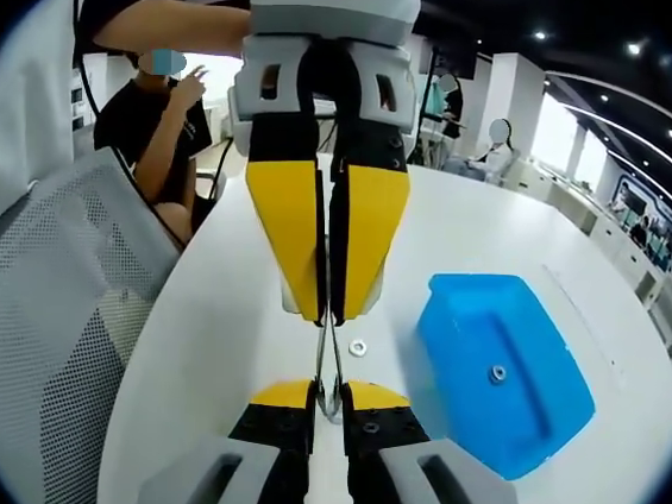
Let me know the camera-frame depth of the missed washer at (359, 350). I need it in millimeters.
approximately 191 mm

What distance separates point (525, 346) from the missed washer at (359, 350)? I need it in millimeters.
approximately 171 mm

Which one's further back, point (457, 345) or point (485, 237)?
point (485, 237)

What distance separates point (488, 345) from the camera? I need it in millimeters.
approximately 202 mm

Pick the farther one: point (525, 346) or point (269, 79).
point (525, 346)

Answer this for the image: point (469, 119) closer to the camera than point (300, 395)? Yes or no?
no

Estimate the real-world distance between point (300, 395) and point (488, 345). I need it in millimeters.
approximately 204 mm

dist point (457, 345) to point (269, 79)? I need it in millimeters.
approximately 187 mm

